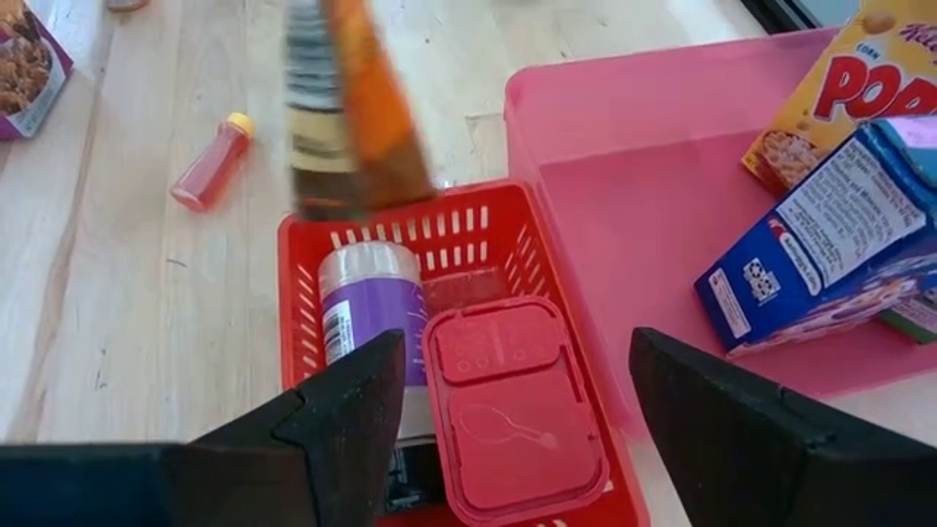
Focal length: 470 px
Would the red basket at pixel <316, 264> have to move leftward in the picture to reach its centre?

No

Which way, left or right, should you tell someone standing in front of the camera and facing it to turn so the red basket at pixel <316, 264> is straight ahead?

Right

